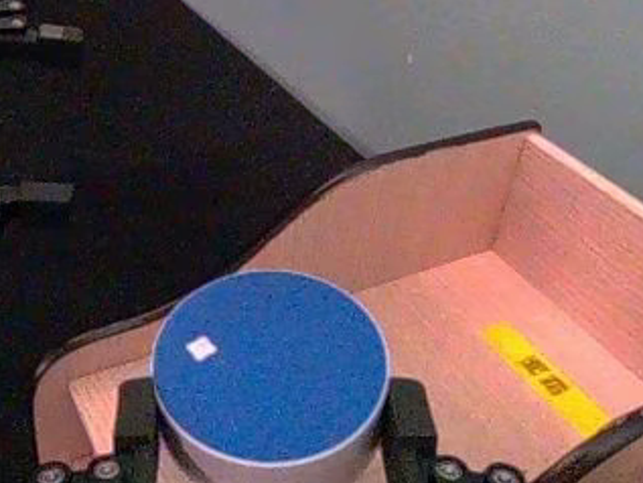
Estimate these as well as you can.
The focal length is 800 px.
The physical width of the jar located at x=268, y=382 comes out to 4.7 centimeters.
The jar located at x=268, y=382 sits 15.1 centimeters from the camera.
